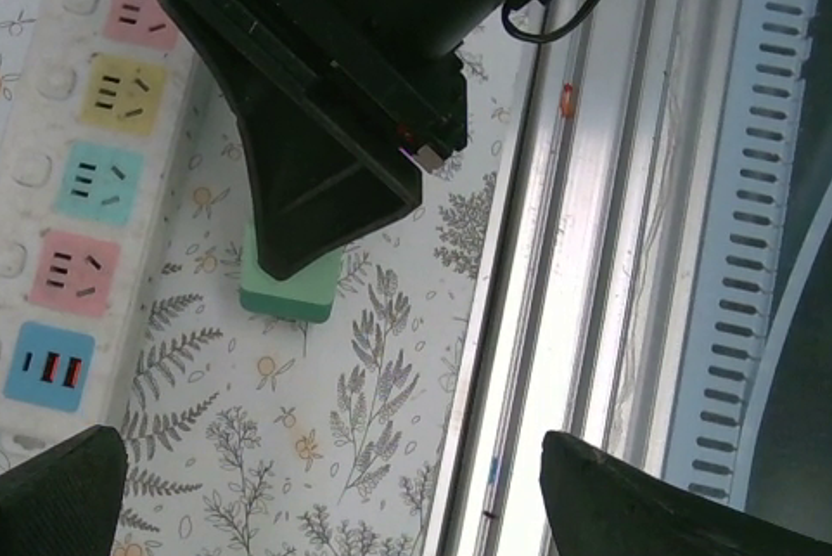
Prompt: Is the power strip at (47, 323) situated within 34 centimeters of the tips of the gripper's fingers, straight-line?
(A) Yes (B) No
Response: (A)

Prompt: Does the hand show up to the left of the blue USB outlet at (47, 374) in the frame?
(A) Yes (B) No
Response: (B)

